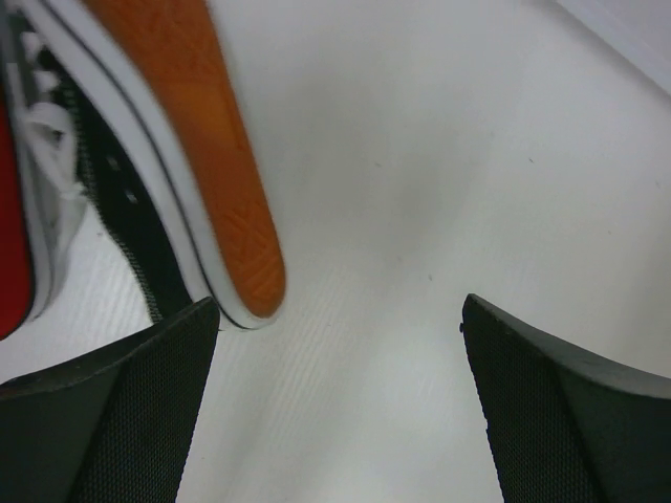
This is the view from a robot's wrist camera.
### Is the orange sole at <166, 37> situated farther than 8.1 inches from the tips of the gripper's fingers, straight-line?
no

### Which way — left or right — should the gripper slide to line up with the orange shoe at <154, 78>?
left

